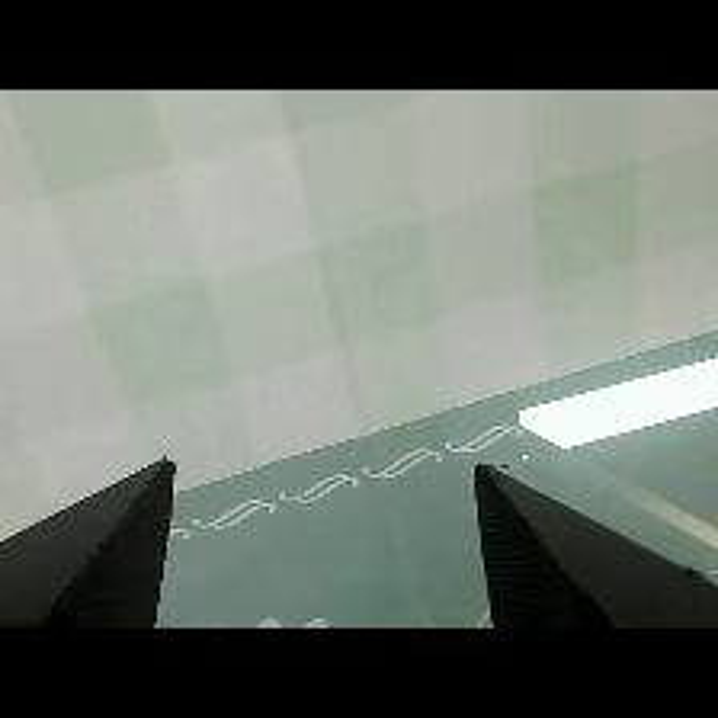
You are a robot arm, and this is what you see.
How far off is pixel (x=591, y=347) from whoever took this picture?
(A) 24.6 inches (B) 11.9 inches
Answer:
B
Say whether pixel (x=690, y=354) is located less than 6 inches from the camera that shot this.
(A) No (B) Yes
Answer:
A
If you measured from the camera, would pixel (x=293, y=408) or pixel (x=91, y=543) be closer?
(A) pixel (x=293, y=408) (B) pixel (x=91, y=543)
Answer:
B
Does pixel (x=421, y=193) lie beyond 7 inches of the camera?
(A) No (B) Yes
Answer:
B
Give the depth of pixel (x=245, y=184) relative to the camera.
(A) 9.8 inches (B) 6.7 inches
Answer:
A
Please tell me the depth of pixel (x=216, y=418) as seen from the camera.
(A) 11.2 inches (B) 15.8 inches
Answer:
A
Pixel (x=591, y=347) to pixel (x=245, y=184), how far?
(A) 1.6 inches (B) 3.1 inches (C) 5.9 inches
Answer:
C
